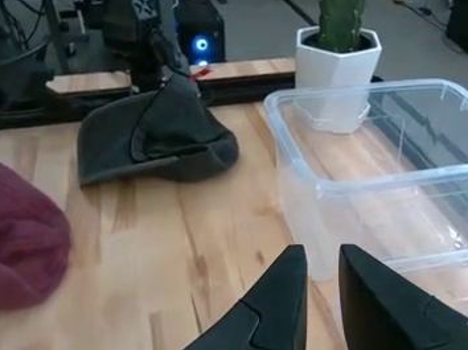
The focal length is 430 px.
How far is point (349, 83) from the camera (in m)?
0.654
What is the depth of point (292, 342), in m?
0.061
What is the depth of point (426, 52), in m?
3.340
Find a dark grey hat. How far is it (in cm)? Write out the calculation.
Location: (154, 135)
Edges: (80, 131), (223, 126)
Size in pixels = √((223 - 80)² + (131 - 126)²) = 143 px
Actual size ≈ 20.7 cm
Depth = focal length · actual size / size in pixels = 430 · 20.7 / 143 = 62.2 cm
